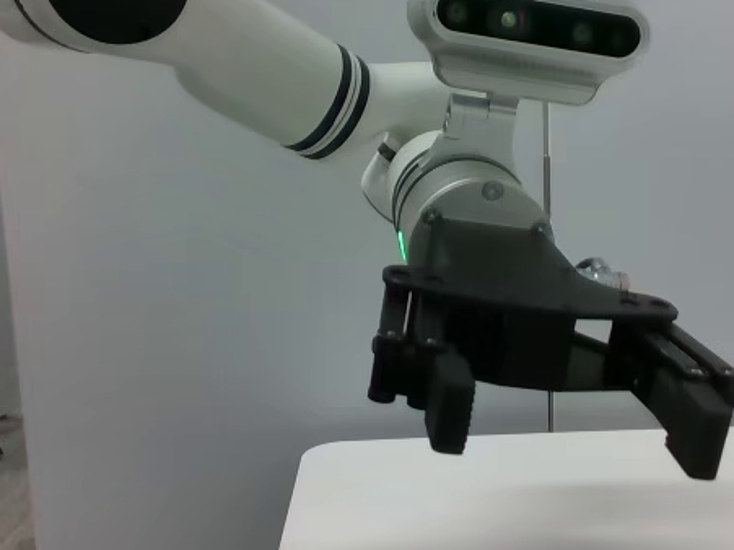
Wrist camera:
Range to pixel (707,261)? Reply in plain English.

The camera is 74.1 cm from pixel (707,261).

Which is at less depth: pixel (150,309) or the table at (539,545)? Reply in plain English.

That's the table at (539,545).

What distance is pixel (583,524) from the camera at? Reply in plain English.

It's about 57.7 cm away.

Work out how far pixel (716,349) is from the camera's viewpoint. Reply in plain English.

Around 75.1 cm.

Need depth of pixel (319,487) from the camera. Reply in plain English.

The depth is 64.2 cm.

